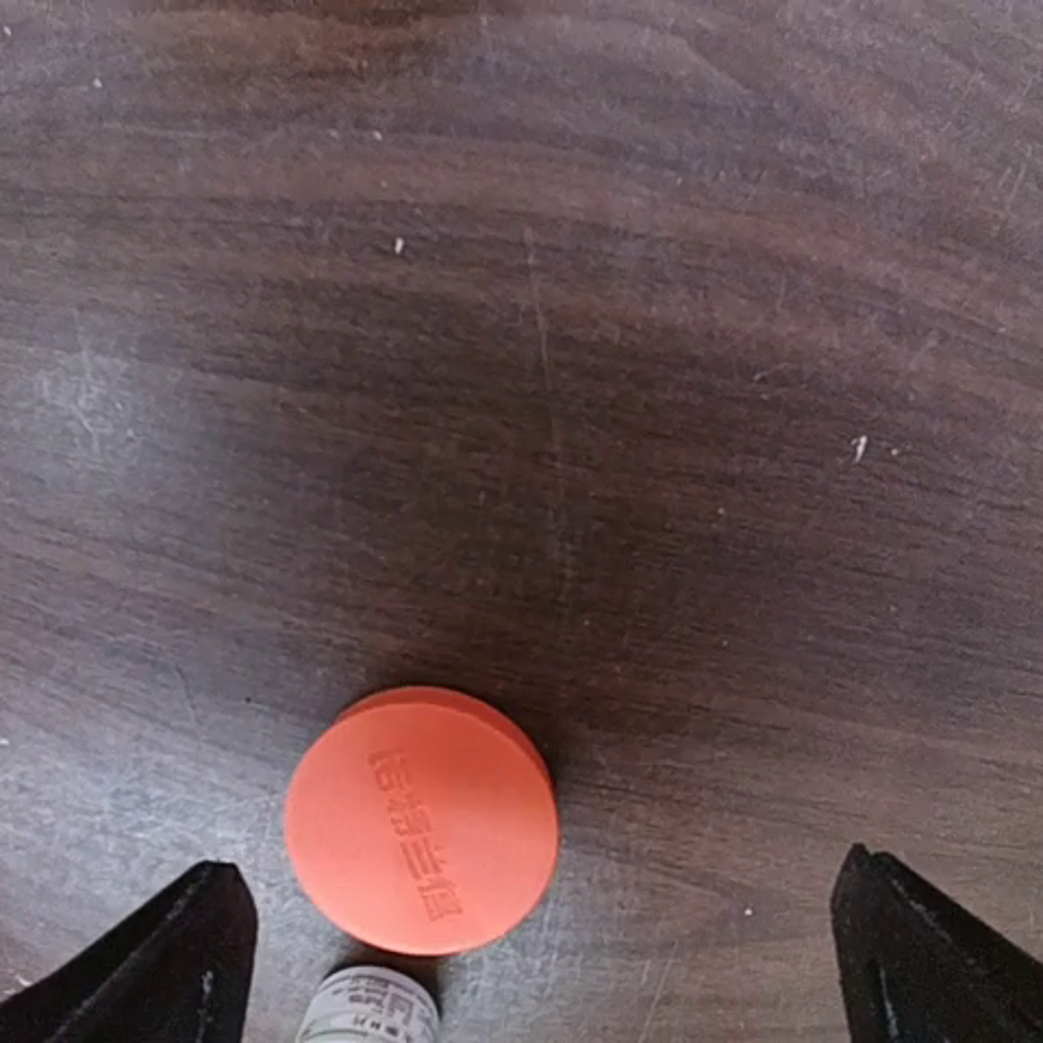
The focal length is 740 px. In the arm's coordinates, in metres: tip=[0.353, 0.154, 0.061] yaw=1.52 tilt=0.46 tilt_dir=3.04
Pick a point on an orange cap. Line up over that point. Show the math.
Orange cap: pixel (422, 824)
Where the gripper would land: (538, 826)
Offset right in the picture: about -0.022 m
Offset up in the picture: about 0.001 m
Picture right, in the arm's axes = (cos(yaw), sin(yaw)) = (cos(1.52), sin(1.52)) = (0.051, 0.999)
Picture up, in the arm's axes = (-sin(yaw), cos(yaw)) = (-0.999, 0.051)
Move = offset right * picture right + offset up * picture up = -0.022 * (0.051, 0.999) + 0.001 * (-0.999, 0.051) = (-0.002, -0.022) m
Goal = tip + move = (0.353, 0.154) + (-0.002, -0.022) = (0.351, 0.132) m
Length of the move = sqrt((-0.002)^2 + (-0.022)^2) = 0.022 m
Lined up before the move (within 0.02 m)? 0.022 >= 0.02, so no
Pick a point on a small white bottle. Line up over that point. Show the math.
Small white bottle: pixel (363, 1004)
Where the gripper would land: (538, 826)
Offset right in the picture: about -0.037 m
Offset up in the picture: about -0.043 m
Picture right, in the arm's axes = (cos(yaw), sin(yaw)) = (cos(1.52), sin(1.52)) = (0.051, 0.999)
Picture up, in the arm's axes = (-sin(yaw), cos(yaw)) = (-0.999, 0.051)
Move = offset right * picture right + offset up * picture up = -0.037 * (0.051, 0.999) + (-0.043) * (-0.999, 0.051) = (0.041, -0.039) m
Goal = tip + move = (0.353, 0.154) + (0.041, -0.039) = (0.394, 0.115) m
Length of the move = sqrt(0.041^2 + (-0.039)^2) = 0.057 m
Lined up before the move (within 0.02 m)? 0.057 >= 0.02, so no
